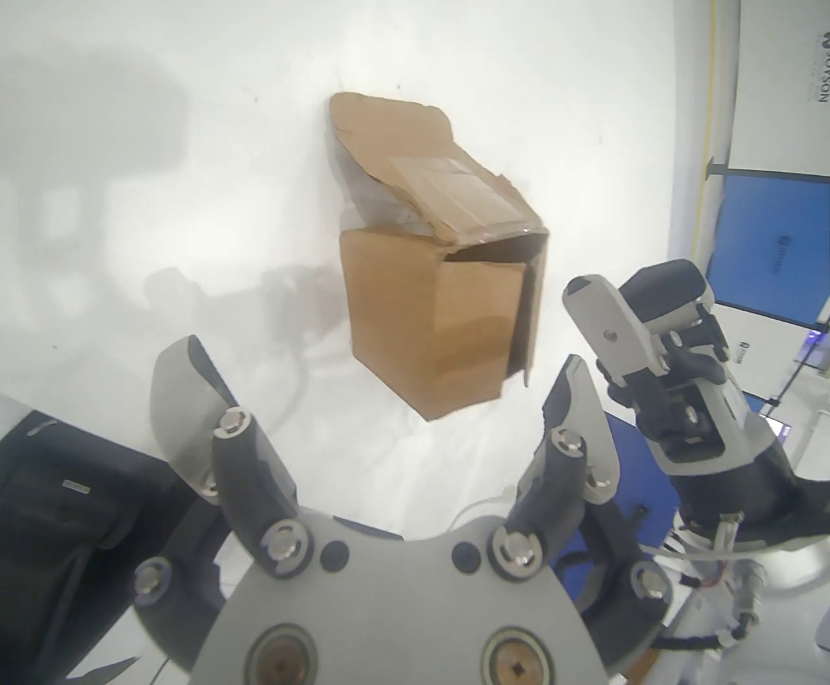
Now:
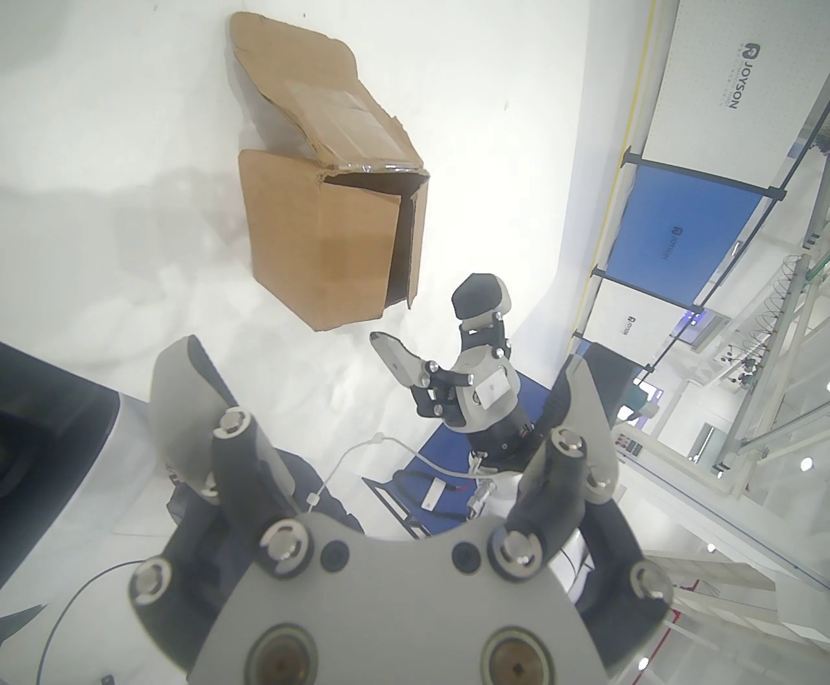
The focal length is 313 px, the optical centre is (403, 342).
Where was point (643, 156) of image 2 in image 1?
[729, 165]
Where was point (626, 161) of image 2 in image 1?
[711, 173]
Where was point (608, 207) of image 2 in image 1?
[698, 223]
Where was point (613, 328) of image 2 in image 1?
hidden
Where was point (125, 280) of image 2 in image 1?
[232, 373]
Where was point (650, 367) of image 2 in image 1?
[774, 400]
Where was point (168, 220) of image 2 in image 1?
[274, 310]
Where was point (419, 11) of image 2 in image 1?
[512, 61]
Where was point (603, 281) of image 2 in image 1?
hidden
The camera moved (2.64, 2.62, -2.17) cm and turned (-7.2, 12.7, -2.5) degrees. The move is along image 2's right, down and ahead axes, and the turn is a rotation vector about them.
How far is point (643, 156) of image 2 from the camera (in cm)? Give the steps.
In image 1: (729, 165)
Lens distortion: too large to triangulate
Depth by eye ≈ 258.5 cm
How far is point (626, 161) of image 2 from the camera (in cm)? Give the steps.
In image 1: (711, 173)
Lens distortion: too large to triangulate
Depth by eye ≈ 269.8 cm
